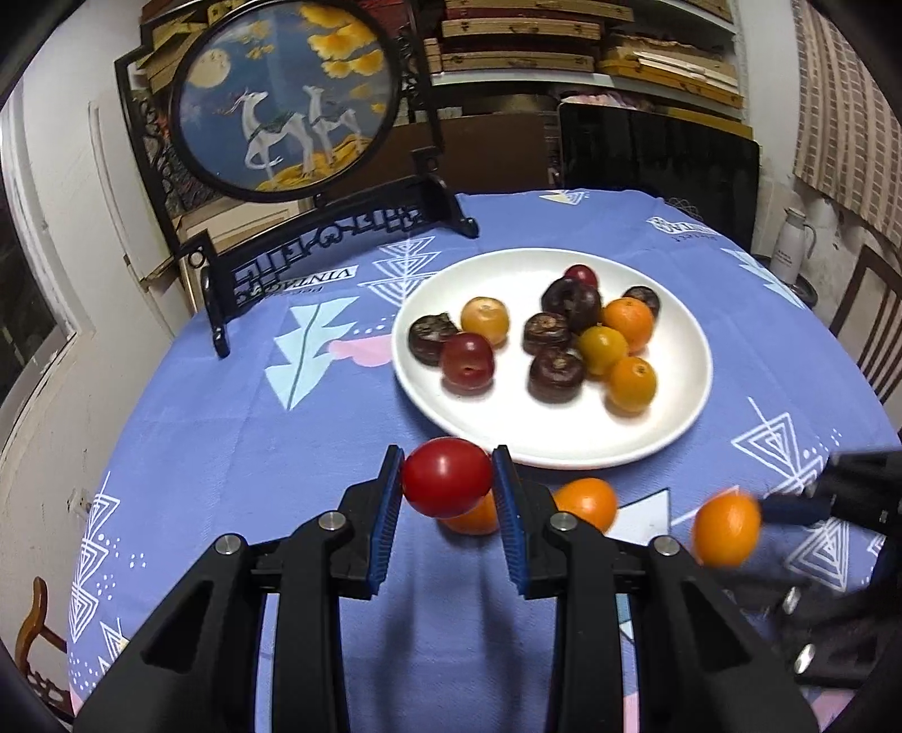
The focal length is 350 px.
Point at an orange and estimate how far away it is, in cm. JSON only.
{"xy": [590, 499], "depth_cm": 15.7}
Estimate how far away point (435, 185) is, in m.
0.46
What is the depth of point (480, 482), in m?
0.11
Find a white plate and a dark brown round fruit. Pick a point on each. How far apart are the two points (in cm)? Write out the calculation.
White plate: at (578, 433), depth ≈ 21.3 cm
Dark brown round fruit: at (427, 334), depth ≈ 25.6 cm
Offset in the image plane ≈ 12.1 cm
Depth offset = 25.6 − 21.3 = 4.3 cm
Total distance = √(offset in the image plane² + depth offset²) = √(12.1² + 4.3²) = 12.8 cm
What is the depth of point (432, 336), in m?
0.25
